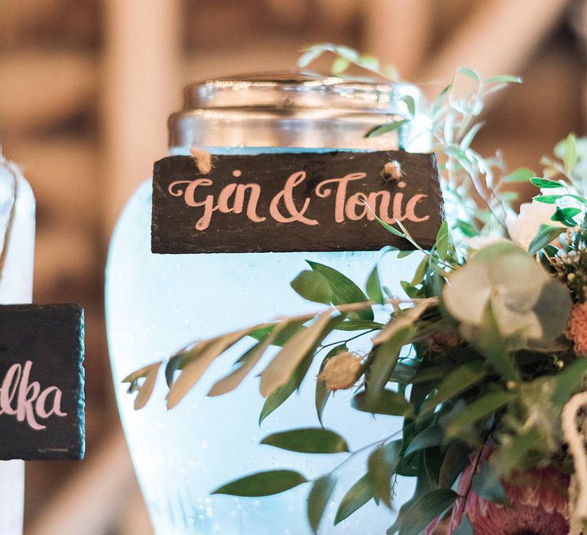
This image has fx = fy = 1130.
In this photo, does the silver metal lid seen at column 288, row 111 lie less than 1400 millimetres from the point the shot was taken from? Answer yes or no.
Yes
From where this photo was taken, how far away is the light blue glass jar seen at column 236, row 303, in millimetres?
590 millimetres, roughly.
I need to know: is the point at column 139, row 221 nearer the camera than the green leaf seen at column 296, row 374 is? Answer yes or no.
No
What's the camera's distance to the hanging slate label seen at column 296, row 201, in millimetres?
I'd say 583 millimetres.
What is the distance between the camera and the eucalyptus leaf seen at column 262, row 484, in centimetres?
Close to 50.2 centimetres.
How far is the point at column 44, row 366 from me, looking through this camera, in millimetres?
Close to 569 millimetres.
